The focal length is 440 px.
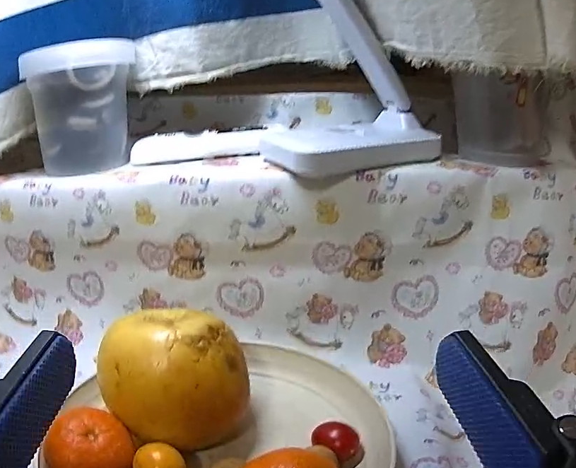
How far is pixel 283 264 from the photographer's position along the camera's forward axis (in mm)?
317

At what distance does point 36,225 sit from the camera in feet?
1.03

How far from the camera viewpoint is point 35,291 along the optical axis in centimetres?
33.8

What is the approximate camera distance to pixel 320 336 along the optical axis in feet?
1.08

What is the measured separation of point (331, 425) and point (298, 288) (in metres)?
0.12

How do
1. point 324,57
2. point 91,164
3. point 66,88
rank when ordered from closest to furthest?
point 66,88
point 91,164
point 324,57

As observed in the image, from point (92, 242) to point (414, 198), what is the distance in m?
0.25

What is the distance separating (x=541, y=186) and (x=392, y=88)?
0.14 metres

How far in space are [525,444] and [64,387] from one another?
109 mm

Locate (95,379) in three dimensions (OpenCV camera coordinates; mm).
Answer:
(-126, 99, 256)

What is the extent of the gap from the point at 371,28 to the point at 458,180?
0.429ft

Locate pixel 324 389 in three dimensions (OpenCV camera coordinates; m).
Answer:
(0.025, 0.103, 0.274)

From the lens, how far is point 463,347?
0.10 metres

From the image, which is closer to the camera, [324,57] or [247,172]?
[247,172]

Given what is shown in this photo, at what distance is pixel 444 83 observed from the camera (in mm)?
338

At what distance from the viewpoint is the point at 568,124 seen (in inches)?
12.90

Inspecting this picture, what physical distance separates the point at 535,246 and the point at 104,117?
35.4cm

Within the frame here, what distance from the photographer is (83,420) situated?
194 mm

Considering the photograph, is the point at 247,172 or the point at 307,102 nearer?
the point at 247,172

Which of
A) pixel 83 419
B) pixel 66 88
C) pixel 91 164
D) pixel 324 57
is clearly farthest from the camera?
pixel 324 57

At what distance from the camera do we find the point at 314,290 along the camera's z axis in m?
0.32

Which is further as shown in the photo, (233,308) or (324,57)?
(324,57)

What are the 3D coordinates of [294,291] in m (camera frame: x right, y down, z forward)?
(0.005, 0.043, 0.322)
